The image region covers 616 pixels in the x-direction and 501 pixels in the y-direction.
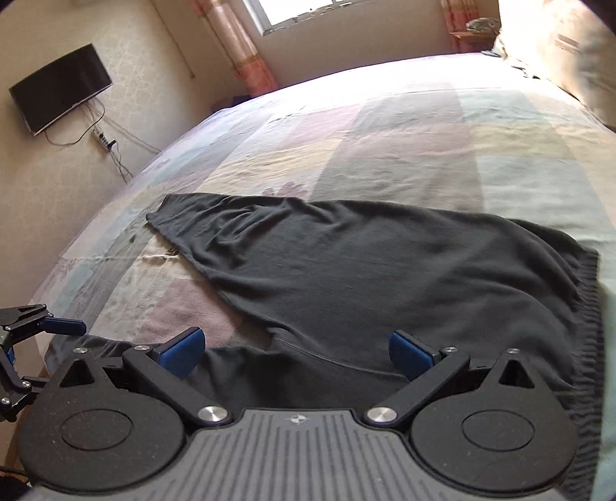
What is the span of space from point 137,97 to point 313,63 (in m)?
1.508

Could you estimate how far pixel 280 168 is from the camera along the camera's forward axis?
1.757ft

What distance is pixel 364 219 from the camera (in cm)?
32.7

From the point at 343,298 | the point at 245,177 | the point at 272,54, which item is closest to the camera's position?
the point at 343,298

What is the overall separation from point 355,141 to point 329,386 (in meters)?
0.437

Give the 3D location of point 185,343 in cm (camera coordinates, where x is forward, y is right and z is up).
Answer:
(11.4, -4.9, -3.3)

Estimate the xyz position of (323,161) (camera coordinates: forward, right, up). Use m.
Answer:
(0.478, 0.042, 0.181)

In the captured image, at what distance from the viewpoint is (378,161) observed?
0.409 meters

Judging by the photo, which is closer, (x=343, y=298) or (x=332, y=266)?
(x=343, y=298)

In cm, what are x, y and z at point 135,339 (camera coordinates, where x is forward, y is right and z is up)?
(34.8, -23.1, -10.4)

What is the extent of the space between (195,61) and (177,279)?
2735mm

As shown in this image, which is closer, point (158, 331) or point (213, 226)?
point (158, 331)

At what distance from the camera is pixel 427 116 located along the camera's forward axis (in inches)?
18.35

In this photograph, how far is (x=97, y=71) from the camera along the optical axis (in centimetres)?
130.3

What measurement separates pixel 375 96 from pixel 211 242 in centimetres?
60.3

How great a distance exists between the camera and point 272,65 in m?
2.174

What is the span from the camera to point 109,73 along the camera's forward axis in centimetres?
147.3

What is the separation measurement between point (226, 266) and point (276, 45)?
2.567m

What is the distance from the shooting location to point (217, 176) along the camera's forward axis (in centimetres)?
64.8

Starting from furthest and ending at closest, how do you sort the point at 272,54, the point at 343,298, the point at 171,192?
the point at 272,54 → the point at 171,192 → the point at 343,298

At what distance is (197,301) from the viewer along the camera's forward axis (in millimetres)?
348

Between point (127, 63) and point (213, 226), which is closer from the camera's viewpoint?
point (213, 226)

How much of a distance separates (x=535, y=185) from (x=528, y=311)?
7.62 inches
